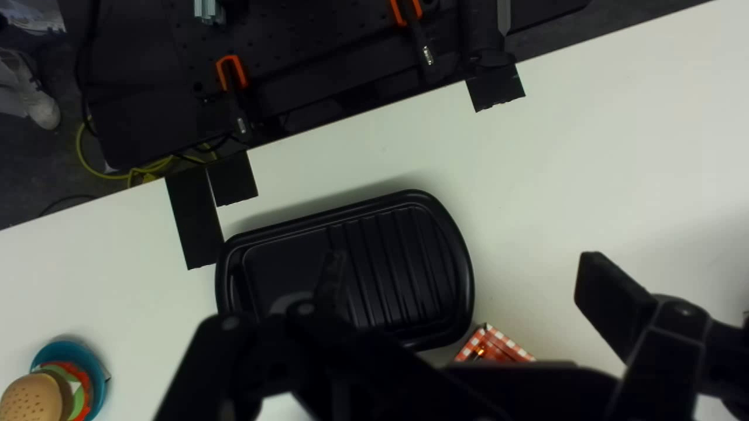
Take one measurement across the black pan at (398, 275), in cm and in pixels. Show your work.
Physical span: about 25.0 cm
Edge pixels: (234, 235), (473, 281)
Span in pixels = sqrt((473 - 234)^2 + (281 - 235)^2) = 243 px
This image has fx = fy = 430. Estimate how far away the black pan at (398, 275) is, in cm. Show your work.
Distance = focal length * physical span / span in pixels = 430 * 25.0 / 243 = 44.2 cm
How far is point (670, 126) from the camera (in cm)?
41.4
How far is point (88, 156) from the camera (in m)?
1.59
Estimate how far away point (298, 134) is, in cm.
46.6
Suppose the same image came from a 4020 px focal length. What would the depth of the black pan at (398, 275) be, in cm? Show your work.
Distance = focal length * physical span / span in pixels = 4020 * 25.0 / 243 = 413.6 cm
